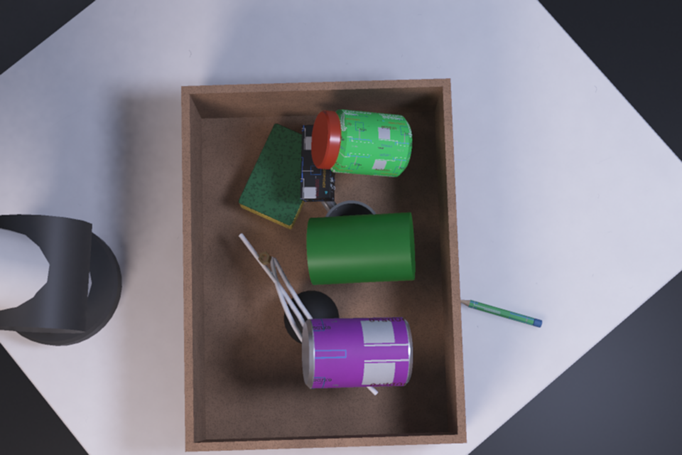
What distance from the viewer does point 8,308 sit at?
1246 millimetres

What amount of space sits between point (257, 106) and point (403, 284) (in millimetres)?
271

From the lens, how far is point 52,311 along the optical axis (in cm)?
125.2

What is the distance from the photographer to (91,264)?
1382 millimetres

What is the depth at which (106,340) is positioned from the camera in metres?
1.40

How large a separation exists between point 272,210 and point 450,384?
287mm

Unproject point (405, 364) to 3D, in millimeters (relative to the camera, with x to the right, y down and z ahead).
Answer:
(68, 144, 1255)

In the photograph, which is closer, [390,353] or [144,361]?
[390,353]

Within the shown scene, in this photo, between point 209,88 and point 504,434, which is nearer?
point 209,88

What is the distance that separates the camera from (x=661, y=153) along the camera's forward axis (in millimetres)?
1437

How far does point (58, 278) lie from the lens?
1259mm

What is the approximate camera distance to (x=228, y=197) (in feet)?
4.68

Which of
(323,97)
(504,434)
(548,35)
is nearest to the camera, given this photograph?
(323,97)

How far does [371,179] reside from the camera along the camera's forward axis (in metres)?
1.43

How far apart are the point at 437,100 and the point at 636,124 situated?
253mm

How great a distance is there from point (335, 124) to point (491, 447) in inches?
39.88

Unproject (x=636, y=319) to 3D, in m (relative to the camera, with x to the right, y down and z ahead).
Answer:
(0.532, 0.166, 2.148)
